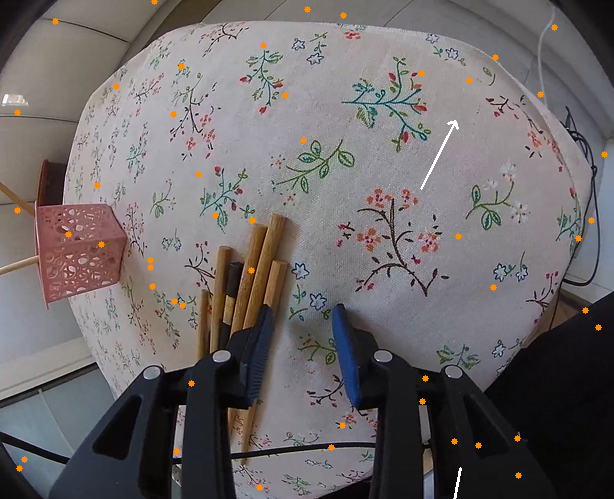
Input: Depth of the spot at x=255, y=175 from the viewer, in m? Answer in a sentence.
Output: From the lens, the spot at x=255, y=175 is about 0.129 m away.
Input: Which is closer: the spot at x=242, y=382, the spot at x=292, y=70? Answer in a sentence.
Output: In this photo, of the spot at x=242, y=382 and the spot at x=292, y=70, the one closer to the camera is the spot at x=242, y=382.
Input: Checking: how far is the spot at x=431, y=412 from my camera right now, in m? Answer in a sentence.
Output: The camera is separated from the spot at x=431, y=412 by 0.060 m.
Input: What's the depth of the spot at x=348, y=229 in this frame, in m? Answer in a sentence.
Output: The distance from the camera to the spot at x=348, y=229 is 0.115 m.
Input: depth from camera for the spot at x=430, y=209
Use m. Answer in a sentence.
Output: From the viewpoint of this photo, the spot at x=430, y=209 is 0.098 m away.
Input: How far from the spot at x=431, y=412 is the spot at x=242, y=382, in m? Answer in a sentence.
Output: Between the spot at x=242, y=382 and the spot at x=431, y=412, the distance is 0.068 m.
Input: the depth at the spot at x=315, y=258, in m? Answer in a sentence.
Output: In this image, the depth of the spot at x=315, y=258 is roughly 0.122 m.
